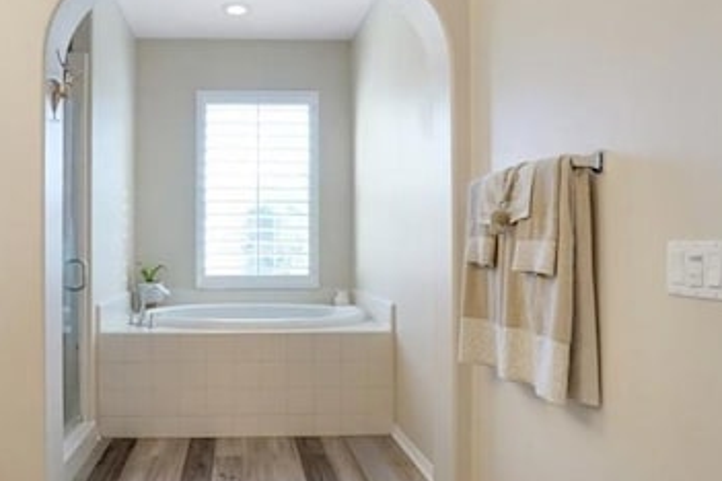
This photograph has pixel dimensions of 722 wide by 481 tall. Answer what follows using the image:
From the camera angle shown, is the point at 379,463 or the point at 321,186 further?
the point at 321,186

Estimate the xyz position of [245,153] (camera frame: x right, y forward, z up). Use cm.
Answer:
(-95, 534, 70)

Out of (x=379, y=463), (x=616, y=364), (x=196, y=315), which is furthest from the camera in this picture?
(x=196, y=315)

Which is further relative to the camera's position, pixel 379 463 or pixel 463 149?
pixel 379 463

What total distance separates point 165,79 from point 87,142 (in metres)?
1.75

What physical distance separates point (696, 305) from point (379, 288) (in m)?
3.07

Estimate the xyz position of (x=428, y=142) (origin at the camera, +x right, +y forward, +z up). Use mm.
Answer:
(286, 3116, 431)

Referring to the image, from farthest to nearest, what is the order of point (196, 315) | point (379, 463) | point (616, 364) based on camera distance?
point (196, 315), point (379, 463), point (616, 364)

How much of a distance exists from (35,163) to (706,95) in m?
2.10

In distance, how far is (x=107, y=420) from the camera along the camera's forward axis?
3582 millimetres

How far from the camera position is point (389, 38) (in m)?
4.20

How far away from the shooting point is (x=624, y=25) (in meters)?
1.69

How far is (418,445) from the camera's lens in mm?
3391

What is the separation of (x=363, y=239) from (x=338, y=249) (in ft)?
1.56

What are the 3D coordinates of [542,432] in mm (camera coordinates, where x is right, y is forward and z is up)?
(528, 2041, -579)

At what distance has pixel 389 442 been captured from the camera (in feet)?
12.3

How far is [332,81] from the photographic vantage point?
18.0ft

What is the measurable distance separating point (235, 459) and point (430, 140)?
1849mm

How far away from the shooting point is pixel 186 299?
5156 millimetres

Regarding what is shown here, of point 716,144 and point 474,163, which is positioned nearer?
point 716,144

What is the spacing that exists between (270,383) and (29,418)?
1656mm

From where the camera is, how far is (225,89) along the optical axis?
5.31 meters

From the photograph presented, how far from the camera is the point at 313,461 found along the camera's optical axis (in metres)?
3.34
